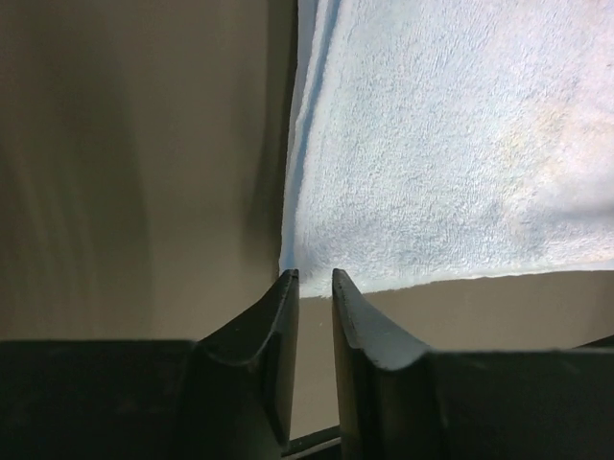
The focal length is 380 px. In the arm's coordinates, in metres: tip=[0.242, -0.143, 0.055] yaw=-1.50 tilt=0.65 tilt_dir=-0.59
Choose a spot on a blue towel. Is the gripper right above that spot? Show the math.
Blue towel: pixel (451, 150)
Going straight down, the gripper lands at: (284, 247)
Offset right in the picture ≈ 0.096 m
Offset up in the picture ≈ 0.038 m
Picture right, in the arm's axes = (cos(yaw), sin(yaw)) = (cos(-1.50), sin(-1.50)) = (0.071, -0.997)
Picture up, in the arm's axes = (-sin(yaw), cos(yaw)) = (0.997, 0.071)
Move = offset right × picture right + offset up × picture up = 0.096 × (0.071, -0.997) + 0.038 × (0.997, 0.071) = (0.045, -0.093) m
New position = tip + move = (0.242, -0.143) + (0.045, -0.093) = (0.287, -0.236) m
Distance to move = √(0.045² + (-0.093)²) = 0.103 m
Lined up (within 0.02 m)? 0.103 ≥ 0.02, so no
